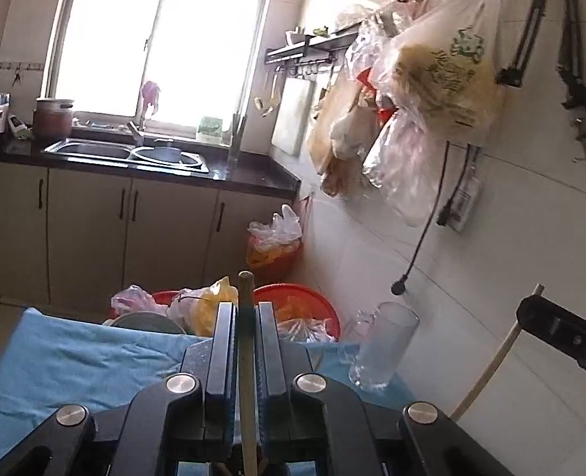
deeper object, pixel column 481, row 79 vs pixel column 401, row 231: pixel column 401, row 231
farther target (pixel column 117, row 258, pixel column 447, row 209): pixel column 117, row 258
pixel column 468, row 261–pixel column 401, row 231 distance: 24.5 centimeters
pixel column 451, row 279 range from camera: 71.7 centimeters
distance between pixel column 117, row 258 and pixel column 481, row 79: 149.1 centimeters
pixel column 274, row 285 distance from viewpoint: 111.3 centimeters
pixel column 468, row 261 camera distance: 68.0 centimeters
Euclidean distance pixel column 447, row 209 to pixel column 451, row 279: 14.9 centimeters
